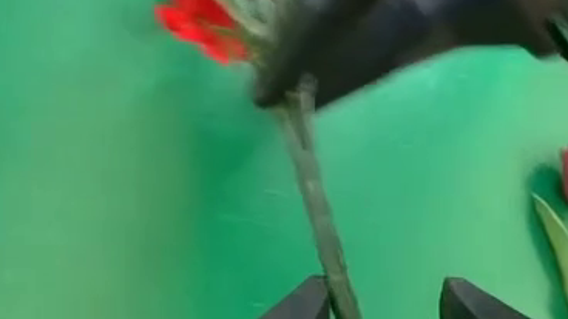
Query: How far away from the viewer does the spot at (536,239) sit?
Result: I'd say 29.4 centimeters.
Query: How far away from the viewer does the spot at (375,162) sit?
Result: I'd say 28.4 centimeters.
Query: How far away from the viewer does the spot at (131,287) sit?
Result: I'd say 21.3 centimeters.
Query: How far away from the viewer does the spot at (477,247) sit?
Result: I'd say 27.8 centimeters.
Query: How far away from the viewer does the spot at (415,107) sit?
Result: I'd say 31.4 centimeters.
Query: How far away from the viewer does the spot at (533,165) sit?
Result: I'd say 32.4 centimeters.
